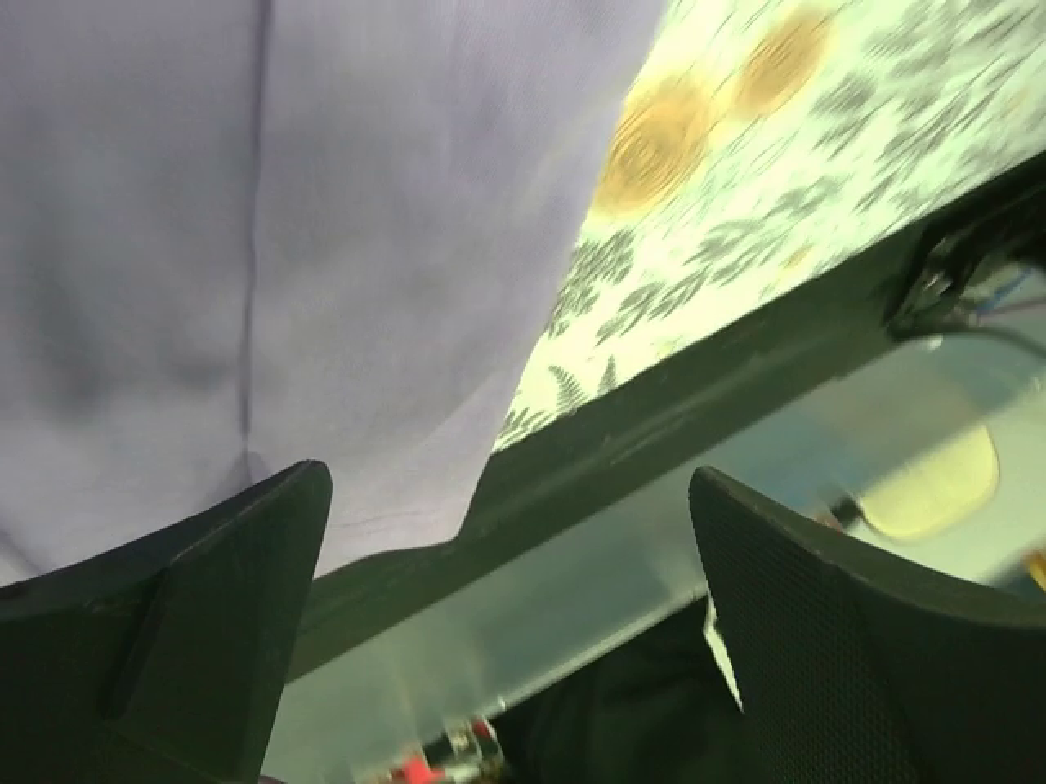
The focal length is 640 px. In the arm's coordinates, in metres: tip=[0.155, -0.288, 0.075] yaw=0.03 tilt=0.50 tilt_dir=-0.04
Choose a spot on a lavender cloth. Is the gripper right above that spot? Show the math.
Lavender cloth: pixel (291, 219)
Going straight down, the gripper lands at: (408, 320)
Error right in the picture: about -0.023 m
Error up in the picture: about 0.044 m
Picture right, in the arm's axes = (cos(yaw), sin(yaw)) = (cos(0.03), sin(0.03)) = (1.000, 0.030)
Picture up, in the arm's axes = (-sin(yaw), cos(yaw)) = (-0.030, 1.000)
Move = error right * picture right + error up * picture up = -0.023 * (1.000, 0.030) + 0.044 * (-0.030, 1.000) = (-0.024, 0.043) m
New position = tip + move = (0.155, -0.288) + (-0.024, 0.043) = (0.131, -0.245) m
Distance to move = sqrt((-0.024)^2 + 0.043^2) = 0.049 m
Lined up (within 0.02 m)? 0.049 >= 0.02, so no
